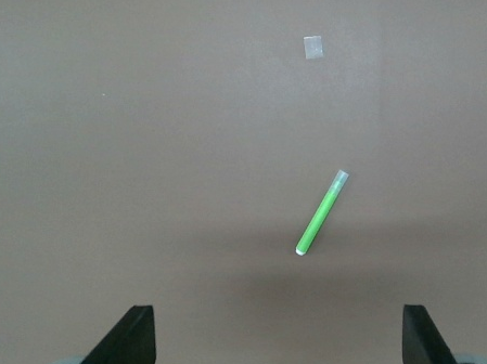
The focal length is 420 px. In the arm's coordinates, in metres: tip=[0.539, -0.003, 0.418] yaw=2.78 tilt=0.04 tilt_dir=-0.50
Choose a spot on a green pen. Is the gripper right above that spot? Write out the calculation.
Green pen: at (321, 212)
Spot straight below the gripper: (311, 176)
Gap right in the image ≈ 0.012 m
Gap up in the image ≈ -0.050 m
Image right, in the arm's axes = (cos(yaw), sin(yaw)) = (cos(2.78), sin(2.78)) = (-0.935, 0.354)
Image up, in the arm's axes = (-sin(yaw), cos(yaw)) = (-0.354, -0.935)
Move = gap right × image right + gap up × image up = 0.012 × (-0.935, 0.354) + (-0.050) × (-0.354, -0.935) = (0.006, 0.051) m
Target = tip + move = (0.539, -0.003) + (0.006, 0.051) = (0.545, 0.048) m
Distance to move = √(0.006² + 0.051²) = 0.051 m
Lined up (within 0.02 m)? 0.051 ≥ 0.02, so no
